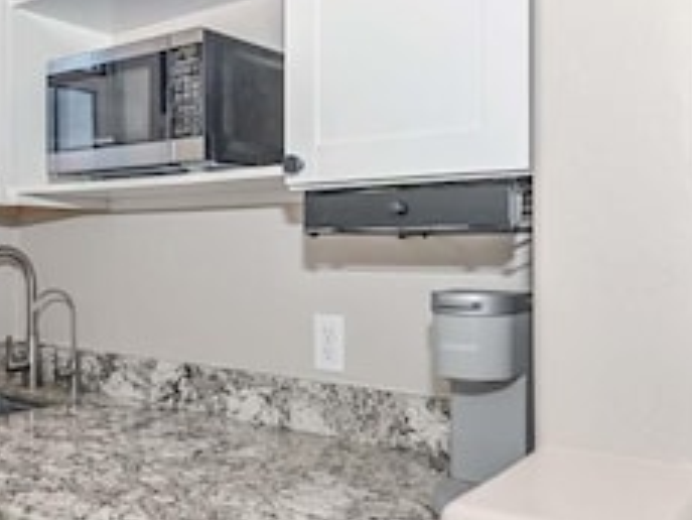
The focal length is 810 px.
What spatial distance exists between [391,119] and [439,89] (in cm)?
9

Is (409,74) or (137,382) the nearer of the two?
(409,74)

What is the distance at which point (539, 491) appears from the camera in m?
0.76

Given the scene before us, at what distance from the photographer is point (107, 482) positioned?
130 cm

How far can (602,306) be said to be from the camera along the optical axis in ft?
2.79

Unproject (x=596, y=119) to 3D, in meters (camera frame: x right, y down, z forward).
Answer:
(0.24, -0.14, 0.85)

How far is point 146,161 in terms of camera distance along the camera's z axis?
4.93ft

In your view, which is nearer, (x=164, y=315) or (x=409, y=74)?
(x=409, y=74)

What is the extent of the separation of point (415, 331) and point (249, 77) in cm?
60

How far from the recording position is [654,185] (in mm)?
819

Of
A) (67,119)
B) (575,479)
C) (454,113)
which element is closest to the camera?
(575,479)

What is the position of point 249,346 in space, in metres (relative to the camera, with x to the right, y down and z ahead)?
(-0.24, 0.20, 1.86)

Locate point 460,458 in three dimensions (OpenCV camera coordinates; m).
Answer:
(0.17, 0.32, 1.34)

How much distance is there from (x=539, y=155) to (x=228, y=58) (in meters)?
0.77

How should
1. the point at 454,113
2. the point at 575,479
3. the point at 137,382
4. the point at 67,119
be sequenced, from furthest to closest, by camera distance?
1. the point at 137,382
2. the point at 67,119
3. the point at 454,113
4. the point at 575,479

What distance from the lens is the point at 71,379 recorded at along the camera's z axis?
215 cm

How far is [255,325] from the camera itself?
1854 millimetres

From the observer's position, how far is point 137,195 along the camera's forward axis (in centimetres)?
187

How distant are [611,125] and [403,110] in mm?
426

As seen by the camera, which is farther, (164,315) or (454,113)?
(164,315)

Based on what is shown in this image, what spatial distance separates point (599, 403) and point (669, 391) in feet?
0.22

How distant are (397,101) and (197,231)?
0.85m

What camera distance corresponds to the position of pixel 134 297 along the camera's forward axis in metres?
2.05
